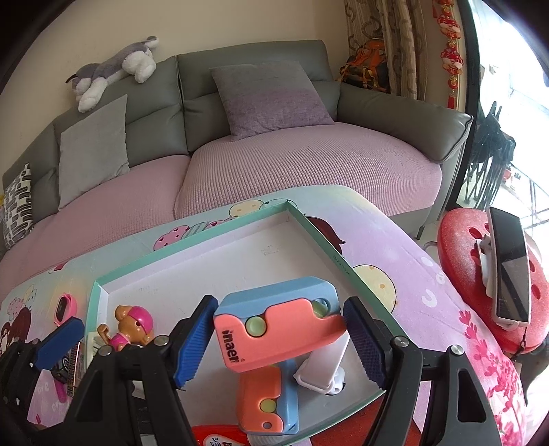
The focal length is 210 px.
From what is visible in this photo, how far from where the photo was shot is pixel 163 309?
202 millimetres

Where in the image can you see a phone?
[507,271]

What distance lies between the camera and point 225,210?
335 millimetres

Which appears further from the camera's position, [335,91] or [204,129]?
[335,91]

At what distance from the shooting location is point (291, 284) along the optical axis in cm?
11.5

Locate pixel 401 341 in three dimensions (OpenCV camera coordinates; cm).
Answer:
(5.1, 4.1, 7.0)

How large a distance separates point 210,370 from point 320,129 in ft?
2.466

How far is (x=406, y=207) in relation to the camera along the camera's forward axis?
53.7cm

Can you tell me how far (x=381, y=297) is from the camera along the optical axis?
0.184m

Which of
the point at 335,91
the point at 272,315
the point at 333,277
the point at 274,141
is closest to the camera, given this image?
the point at 272,315

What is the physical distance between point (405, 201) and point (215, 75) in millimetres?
852

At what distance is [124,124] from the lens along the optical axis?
23.50 inches

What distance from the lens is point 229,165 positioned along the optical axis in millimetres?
474

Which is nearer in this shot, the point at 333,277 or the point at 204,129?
the point at 333,277

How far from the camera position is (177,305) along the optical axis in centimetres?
20.5

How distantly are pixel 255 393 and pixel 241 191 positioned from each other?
36.7cm

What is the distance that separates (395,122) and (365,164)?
37.2 centimetres

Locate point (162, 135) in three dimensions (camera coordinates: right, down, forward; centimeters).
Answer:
(-48.7, -44.7, 70.6)
